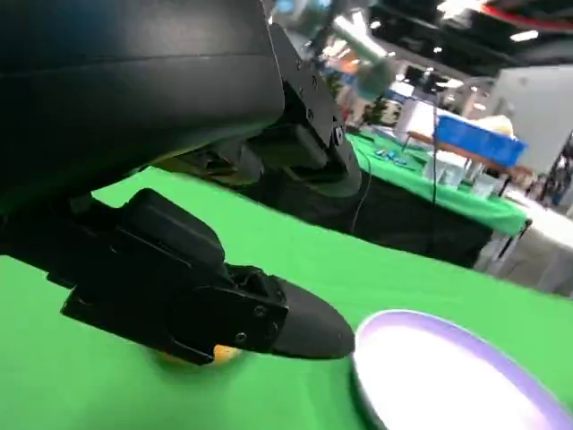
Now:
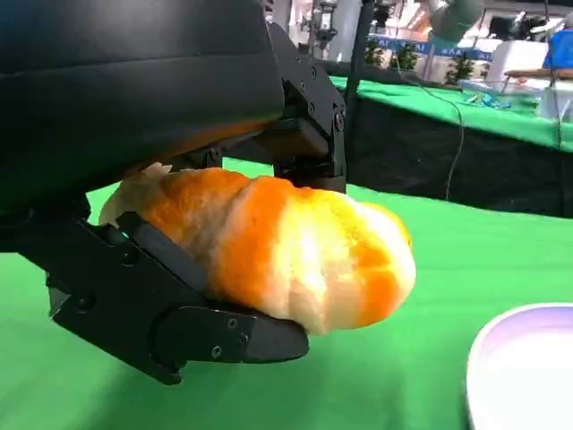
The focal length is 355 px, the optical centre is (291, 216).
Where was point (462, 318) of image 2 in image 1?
[352, 318]
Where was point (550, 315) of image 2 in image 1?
[398, 318]
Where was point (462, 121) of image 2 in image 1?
[370, 171]
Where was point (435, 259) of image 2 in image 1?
[340, 279]
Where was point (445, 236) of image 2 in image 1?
[348, 263]
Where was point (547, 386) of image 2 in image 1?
[390, 354]
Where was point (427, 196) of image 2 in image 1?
[337, 225]
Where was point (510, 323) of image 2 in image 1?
[377, 321]
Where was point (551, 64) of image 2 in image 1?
[437, 137]
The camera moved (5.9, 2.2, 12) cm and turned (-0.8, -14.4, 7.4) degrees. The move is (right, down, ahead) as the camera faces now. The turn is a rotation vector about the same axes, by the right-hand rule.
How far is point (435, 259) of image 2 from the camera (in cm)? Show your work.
Match in image 1: (340, 279)
Lens distortion: small
Corrected for the turn = (340, 279) rotated by (0.8, 14.4, -7.4) degrees = (444, 265)
Disparity in x = 444 − 435 = 9 px, too small to triangulate
Estimated depth ≈ 30.4 cm
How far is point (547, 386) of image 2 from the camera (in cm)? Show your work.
Match in image 1: (390, 354)
Lens distortion: small
Corrected for the turn = (390, 354) rotated by (0.8, 14.4, -7.4) degrees = (514, 343)
Disparity in y = 343 − 386 = -43 px
Pixels from centre = 343 − 216 = 127 px
Depth = (focal length × move down − pixels from centre × move ahead) ÷ disparity = (355 × 2.2 − 127 × 12) ÷ (-43) = (781 − 1524) ÷ (-43) = -743 ÷ (-43) = 17.3 cm
